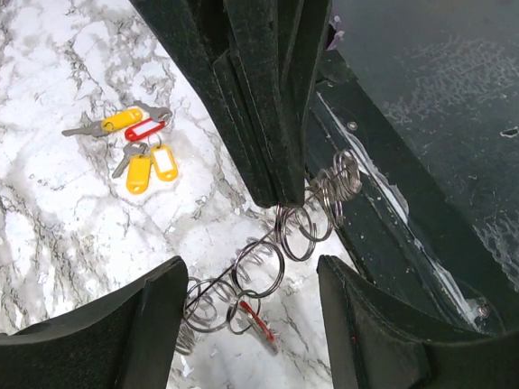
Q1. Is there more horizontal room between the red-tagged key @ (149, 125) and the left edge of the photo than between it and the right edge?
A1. No.

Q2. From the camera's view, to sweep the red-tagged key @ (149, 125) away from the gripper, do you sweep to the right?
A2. No.

